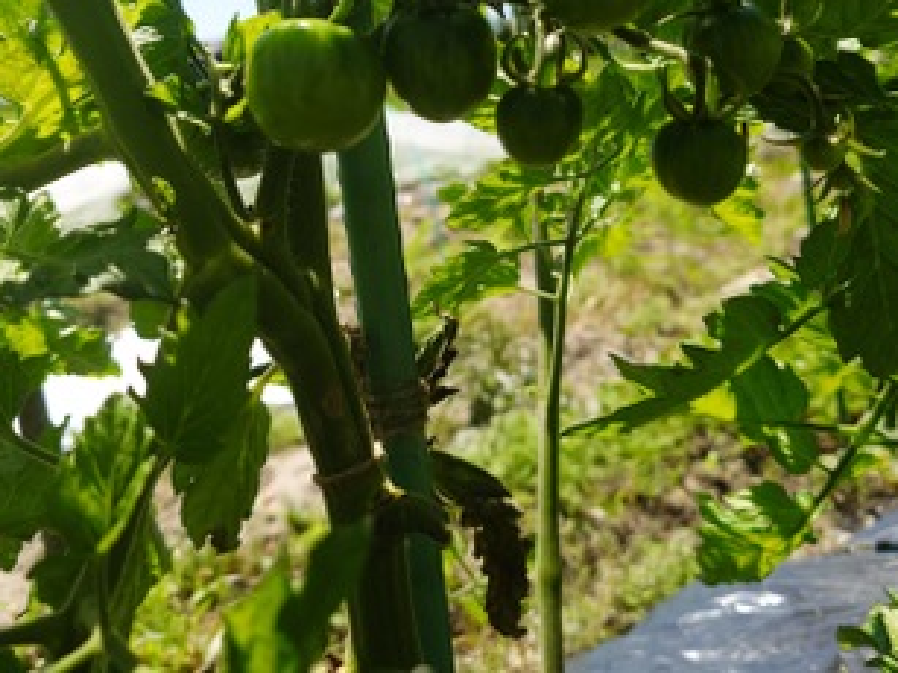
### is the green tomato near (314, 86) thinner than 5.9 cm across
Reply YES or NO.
YES

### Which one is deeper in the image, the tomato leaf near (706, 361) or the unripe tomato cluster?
tomato leaf

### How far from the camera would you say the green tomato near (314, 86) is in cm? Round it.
56

